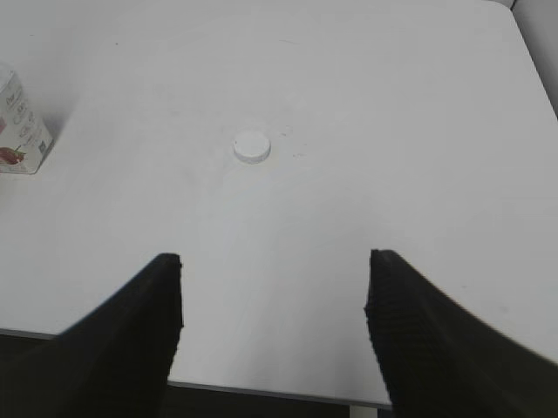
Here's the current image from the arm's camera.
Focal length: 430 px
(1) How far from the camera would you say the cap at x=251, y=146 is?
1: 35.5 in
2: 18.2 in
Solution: 2: 18.2 in
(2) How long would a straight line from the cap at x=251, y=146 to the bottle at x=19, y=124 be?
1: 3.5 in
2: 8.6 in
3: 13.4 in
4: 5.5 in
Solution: 2: 8.6 in
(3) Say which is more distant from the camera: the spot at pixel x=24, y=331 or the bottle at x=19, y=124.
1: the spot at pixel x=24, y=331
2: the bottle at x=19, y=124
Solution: 2: the bottle at x=19, y=124
